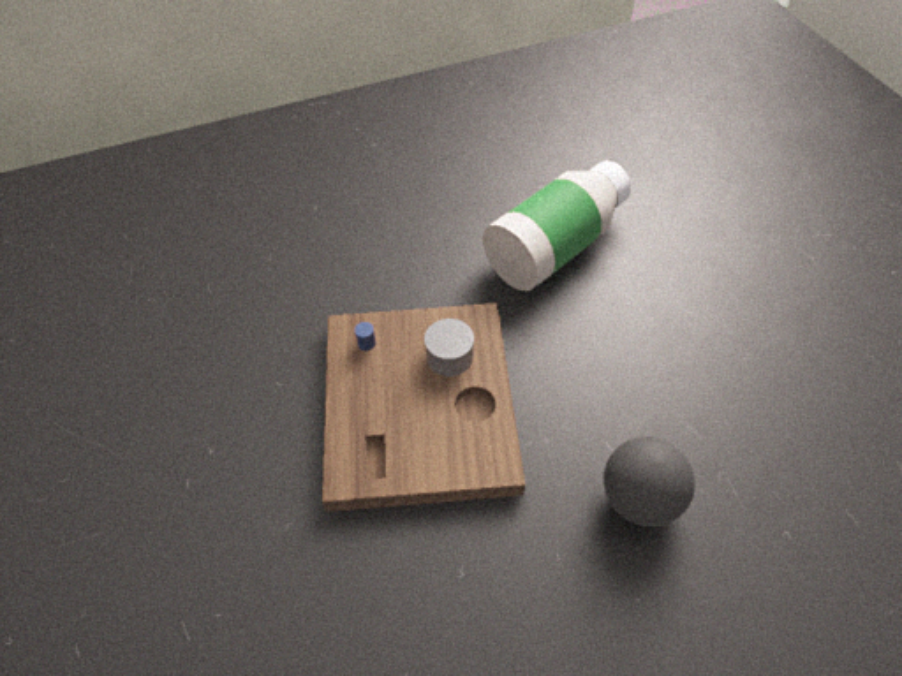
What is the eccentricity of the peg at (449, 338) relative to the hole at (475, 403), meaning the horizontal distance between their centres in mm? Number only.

34

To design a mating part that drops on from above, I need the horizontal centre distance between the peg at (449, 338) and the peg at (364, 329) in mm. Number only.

49

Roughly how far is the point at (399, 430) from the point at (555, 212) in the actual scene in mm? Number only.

160

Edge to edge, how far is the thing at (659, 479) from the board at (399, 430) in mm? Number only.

38

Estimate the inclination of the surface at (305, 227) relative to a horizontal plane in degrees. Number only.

0

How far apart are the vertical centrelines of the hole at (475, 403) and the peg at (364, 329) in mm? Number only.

74

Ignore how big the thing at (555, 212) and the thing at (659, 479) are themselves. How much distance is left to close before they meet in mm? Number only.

114

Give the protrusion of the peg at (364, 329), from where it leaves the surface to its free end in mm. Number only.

14

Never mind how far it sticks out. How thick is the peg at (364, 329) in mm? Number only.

11

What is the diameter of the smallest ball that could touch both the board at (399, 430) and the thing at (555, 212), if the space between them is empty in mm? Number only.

24

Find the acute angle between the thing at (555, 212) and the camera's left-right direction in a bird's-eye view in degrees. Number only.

43

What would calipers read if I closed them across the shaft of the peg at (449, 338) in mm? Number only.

27

